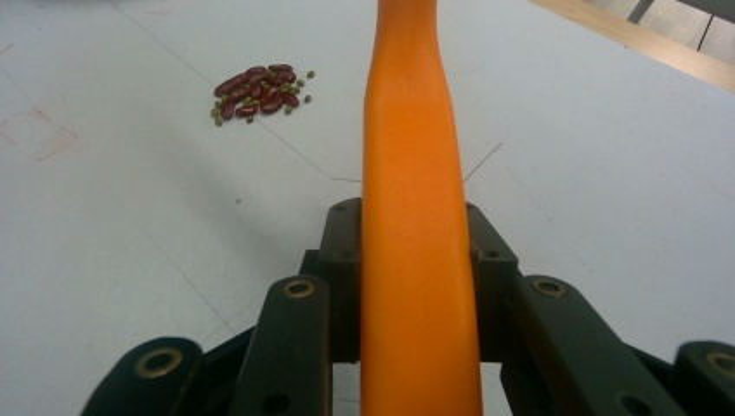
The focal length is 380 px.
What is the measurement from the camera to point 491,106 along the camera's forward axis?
273 millimetres

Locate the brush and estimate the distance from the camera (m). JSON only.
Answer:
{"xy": [413, 215], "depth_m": 0.082}

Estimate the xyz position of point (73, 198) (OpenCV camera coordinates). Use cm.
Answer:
(-15.5, -0.5, 19.8)

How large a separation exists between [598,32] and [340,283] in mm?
431

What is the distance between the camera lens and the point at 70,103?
9.29 inches

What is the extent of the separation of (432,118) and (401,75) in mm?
16

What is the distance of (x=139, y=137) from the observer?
0.741ft

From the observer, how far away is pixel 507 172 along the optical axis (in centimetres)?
23.7

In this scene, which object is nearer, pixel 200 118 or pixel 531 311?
pixel 531 311

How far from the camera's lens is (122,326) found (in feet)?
0.541

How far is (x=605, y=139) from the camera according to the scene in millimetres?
263

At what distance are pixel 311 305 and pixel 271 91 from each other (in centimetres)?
21.7

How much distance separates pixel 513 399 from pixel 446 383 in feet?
0.052

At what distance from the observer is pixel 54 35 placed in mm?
272

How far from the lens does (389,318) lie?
0.073 metres

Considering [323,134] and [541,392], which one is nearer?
[541,392]

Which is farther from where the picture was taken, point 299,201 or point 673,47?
point 673,47

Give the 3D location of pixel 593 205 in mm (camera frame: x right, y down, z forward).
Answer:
(138, -1, 228)
